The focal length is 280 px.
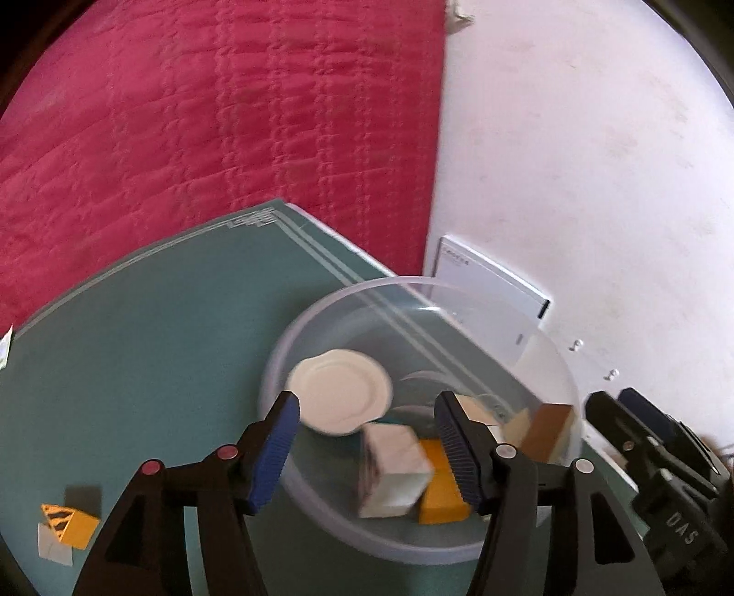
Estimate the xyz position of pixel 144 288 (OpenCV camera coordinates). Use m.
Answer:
(-0.299, -0.046, 0.287)

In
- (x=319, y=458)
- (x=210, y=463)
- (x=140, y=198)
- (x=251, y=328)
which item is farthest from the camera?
(x=140, y=198)

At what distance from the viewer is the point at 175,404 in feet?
0.60

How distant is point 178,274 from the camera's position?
0.31 m

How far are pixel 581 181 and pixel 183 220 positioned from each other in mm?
844

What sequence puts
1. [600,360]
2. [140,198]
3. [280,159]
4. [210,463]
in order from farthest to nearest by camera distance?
1. [600,360]
2. [280,159]
3. [140,198]
4. [210,463]

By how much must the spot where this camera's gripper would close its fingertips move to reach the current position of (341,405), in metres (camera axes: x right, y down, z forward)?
(-0.017, 0.017, 0.040)

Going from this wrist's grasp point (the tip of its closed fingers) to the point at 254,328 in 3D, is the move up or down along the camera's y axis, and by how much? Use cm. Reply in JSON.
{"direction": "up", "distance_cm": 2.9}

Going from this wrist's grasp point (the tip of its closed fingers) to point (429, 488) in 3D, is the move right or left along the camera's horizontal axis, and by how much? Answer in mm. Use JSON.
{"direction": "right", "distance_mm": 34}

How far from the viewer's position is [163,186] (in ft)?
1.18

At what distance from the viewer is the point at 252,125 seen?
0.40 m

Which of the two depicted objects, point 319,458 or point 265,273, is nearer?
point 319,458

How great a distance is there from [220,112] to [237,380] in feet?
1.53

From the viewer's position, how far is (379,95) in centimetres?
49.8

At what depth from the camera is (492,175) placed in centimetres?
64.2

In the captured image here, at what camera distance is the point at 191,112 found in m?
0.31

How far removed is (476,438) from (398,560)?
8.1cm

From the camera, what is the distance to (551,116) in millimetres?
421

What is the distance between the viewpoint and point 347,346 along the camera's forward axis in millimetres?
232

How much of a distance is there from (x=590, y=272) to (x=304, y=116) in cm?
73.4

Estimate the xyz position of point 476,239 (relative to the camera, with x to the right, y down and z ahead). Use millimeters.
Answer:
(325, -251, 785)

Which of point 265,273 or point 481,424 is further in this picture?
point 265,273

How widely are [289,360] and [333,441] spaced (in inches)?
2.45

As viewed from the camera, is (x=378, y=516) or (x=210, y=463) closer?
(x=210, y=463)

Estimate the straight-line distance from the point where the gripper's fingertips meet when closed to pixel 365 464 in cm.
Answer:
4.7

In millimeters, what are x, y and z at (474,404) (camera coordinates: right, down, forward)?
(75, 58, 186)
